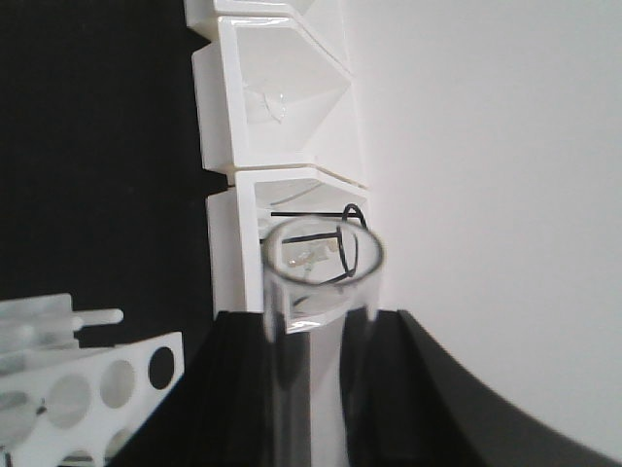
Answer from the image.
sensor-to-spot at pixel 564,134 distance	0.551 meters.
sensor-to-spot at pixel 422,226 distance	0.610 meters.
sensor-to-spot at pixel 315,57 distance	0.526 meters.
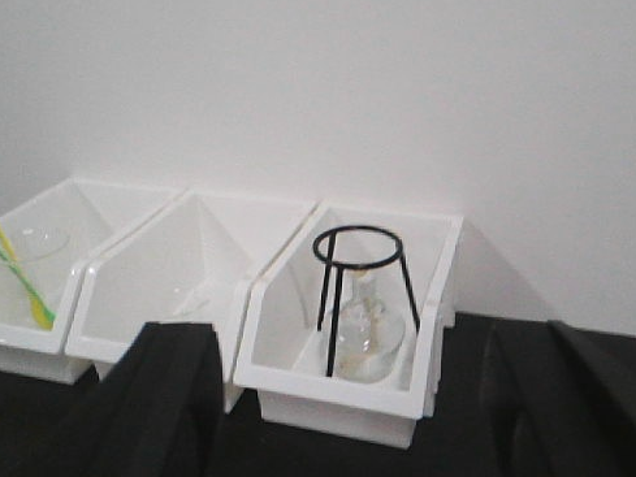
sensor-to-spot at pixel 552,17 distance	0.550 meters.
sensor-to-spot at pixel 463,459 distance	0.521 meters.
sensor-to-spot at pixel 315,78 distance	0.644 meters.
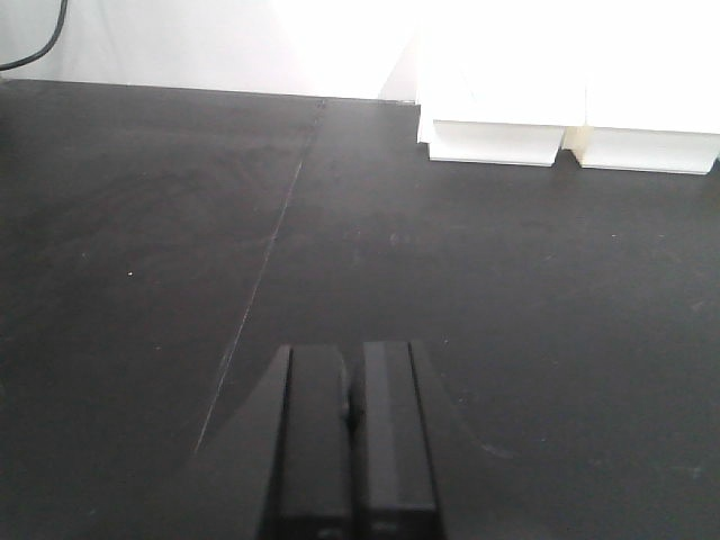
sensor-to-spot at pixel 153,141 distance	0.612 meters.
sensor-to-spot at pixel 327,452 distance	0.084 meters.
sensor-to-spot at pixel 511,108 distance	0.544 meters.
